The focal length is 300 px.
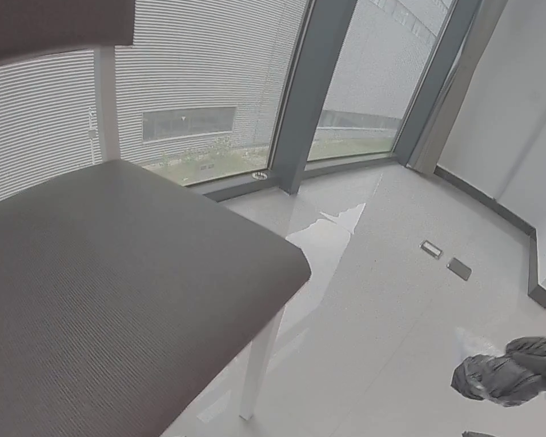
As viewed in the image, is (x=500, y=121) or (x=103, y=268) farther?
(x=500, y=121)

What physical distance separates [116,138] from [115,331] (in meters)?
0.370

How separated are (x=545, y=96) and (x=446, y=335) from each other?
7.505 ft

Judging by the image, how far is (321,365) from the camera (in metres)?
0.676

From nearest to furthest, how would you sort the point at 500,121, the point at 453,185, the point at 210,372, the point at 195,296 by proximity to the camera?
the point at 210,372, the point at 195,296, the point at 500,121, the point at 453,185

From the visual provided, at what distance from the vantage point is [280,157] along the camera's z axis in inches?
55.78

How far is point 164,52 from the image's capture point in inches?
33.94

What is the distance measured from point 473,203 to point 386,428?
2265 millimetres

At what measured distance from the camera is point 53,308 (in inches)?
7.72

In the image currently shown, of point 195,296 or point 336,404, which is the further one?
point 336,404

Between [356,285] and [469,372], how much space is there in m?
0.645

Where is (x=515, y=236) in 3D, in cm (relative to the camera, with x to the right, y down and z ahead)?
(188.1, 4.2, 187.6)

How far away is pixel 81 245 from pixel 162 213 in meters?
0.096

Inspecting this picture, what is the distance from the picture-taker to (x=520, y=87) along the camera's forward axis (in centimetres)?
187.2

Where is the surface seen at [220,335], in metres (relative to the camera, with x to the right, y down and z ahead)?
(-0.042, 0.087, 0.213)

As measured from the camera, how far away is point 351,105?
167.5cm

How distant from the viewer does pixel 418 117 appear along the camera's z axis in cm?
226.0

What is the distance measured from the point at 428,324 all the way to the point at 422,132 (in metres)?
1.925

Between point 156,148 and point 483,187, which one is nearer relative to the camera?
point 156,148

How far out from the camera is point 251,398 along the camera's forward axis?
19.00 inches

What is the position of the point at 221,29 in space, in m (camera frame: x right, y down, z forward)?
(-0.182, -0.635, 0.949)

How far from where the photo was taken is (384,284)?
3.323 ft

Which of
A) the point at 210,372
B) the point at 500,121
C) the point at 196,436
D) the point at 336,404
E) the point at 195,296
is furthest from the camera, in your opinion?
the point at 500,121
